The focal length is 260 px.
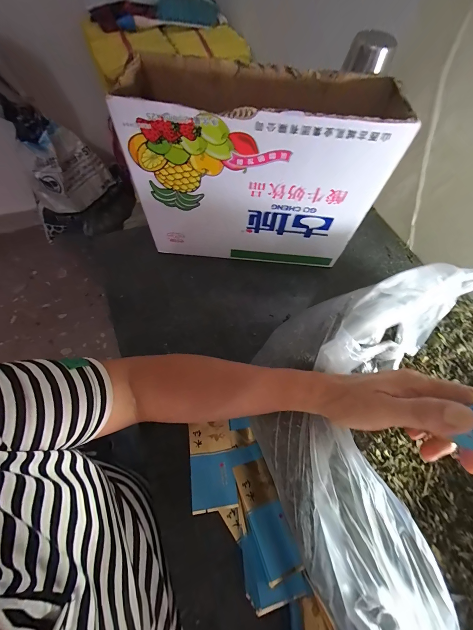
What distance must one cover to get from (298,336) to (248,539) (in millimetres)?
246

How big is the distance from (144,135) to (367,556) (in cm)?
46.5

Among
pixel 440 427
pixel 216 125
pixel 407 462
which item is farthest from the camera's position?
pixel 216 125

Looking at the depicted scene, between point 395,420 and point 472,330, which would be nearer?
point 395,420

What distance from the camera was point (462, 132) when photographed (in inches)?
16.28

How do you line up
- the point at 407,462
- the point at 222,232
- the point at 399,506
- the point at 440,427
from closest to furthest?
the point at 440,427
the point at 399,506
the point at 407,462
the point at 222,232

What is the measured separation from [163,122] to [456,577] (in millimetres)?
517

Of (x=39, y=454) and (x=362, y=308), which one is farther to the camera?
(x=362, y=308)

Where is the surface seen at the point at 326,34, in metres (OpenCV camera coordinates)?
(0.223, -0.696, 0.640)

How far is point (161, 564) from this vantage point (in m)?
0.29

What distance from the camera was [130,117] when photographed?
11.41 inches

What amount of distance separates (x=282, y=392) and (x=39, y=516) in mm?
215

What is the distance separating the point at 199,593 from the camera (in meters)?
0.29

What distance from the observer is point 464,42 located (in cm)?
37.5

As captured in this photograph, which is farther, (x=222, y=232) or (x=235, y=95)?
(x=222, y=232)

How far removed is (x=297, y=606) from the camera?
280 mm

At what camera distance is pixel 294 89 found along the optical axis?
0.35 meters

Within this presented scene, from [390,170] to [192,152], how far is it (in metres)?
0.25

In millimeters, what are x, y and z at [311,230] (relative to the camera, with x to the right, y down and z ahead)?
(124, -140, 429)

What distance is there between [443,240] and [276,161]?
0.36m

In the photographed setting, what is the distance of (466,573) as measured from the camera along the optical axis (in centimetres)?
21.8

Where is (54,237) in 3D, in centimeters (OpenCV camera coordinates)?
(-93.7, -39.8, 132.9)

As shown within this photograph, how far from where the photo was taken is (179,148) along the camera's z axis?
318mm
